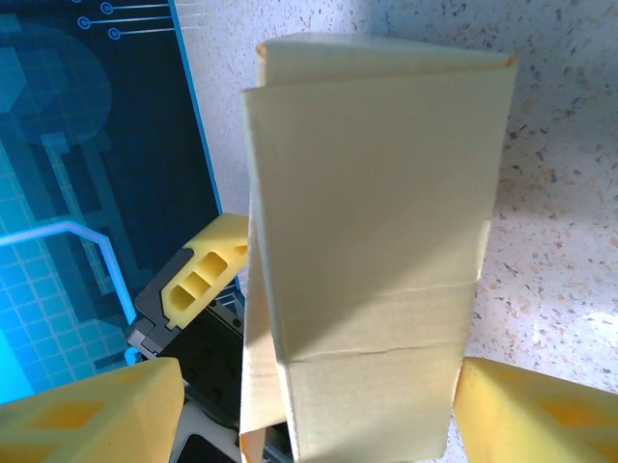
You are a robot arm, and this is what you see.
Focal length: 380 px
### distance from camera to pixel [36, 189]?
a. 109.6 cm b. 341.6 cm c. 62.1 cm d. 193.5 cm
c. 62.1 cm

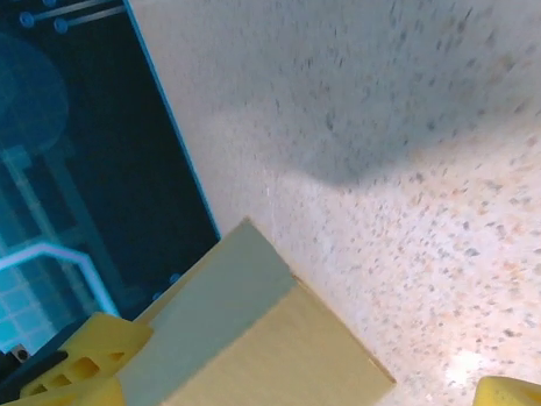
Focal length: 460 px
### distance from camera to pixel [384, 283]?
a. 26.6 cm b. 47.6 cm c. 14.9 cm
a. 26.6 cm

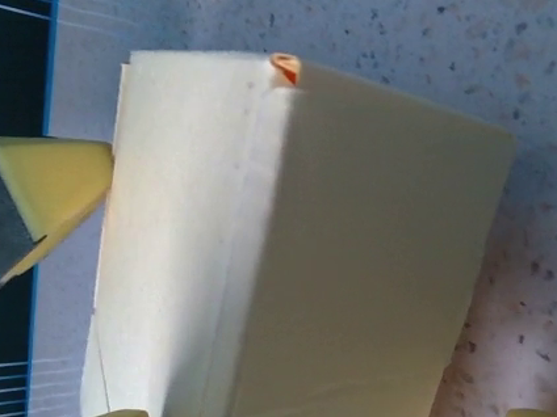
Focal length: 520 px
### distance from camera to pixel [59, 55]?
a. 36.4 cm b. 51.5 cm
b. 51.5 cm

